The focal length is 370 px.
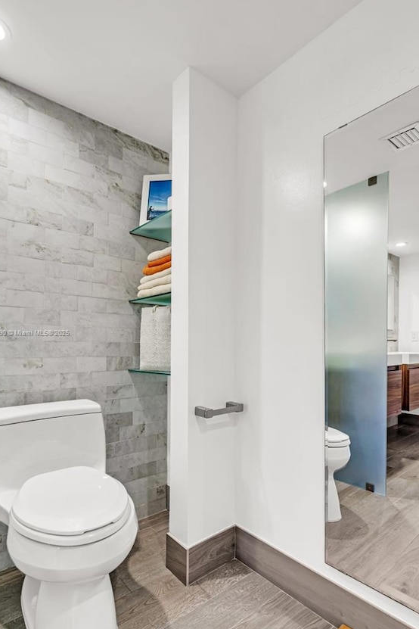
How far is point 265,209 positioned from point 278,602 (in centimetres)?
170

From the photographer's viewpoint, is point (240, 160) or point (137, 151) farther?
point (137, 151)

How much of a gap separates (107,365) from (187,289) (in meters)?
0.74

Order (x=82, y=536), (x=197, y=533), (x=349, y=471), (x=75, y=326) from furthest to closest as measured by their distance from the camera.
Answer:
(x=75, y=326)
(x=197, y=533)
(x=349, y=471)
(x=82, y=536)

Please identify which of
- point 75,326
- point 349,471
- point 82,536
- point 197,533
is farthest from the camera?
point 75,326

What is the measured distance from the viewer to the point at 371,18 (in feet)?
4.57

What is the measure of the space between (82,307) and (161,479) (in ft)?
3.78

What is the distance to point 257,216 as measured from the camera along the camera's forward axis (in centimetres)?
179

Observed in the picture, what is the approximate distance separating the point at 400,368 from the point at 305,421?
448mm

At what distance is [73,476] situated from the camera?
1.51m

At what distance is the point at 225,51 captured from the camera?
5.48 ft

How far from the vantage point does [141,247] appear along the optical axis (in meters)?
2.28

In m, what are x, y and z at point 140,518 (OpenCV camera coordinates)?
(-0.41, 1.21, 2.13)

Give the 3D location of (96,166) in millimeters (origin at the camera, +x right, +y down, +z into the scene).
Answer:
(-630, -818, 2110)

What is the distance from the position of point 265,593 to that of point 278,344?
1.06 metres

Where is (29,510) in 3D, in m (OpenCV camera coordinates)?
(-0.61, 0.67, 1.23)

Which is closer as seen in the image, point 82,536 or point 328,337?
point 82,536

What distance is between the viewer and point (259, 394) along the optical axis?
1721 mm

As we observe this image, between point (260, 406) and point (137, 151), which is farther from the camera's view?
point (137, 151)

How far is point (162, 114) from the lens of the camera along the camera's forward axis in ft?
6.86

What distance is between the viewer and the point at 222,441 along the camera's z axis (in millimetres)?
1770

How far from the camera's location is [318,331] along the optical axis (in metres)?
1.50

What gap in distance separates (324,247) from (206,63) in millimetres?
1022
